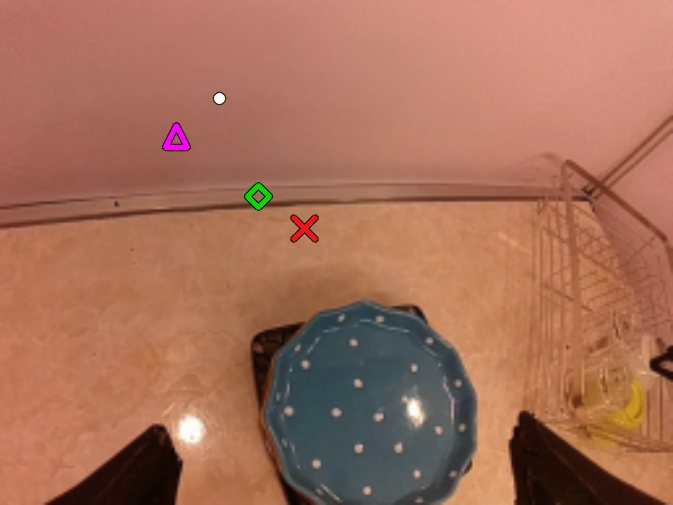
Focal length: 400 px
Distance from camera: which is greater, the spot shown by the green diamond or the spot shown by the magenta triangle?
The spot shown by the green diamond is the more distant one.
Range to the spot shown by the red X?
It's 456 mm away.
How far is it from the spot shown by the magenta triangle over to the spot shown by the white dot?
About 64 mm apart.
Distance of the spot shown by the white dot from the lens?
344 mm from the camera.
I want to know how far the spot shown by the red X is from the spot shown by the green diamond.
roughly 69 mm
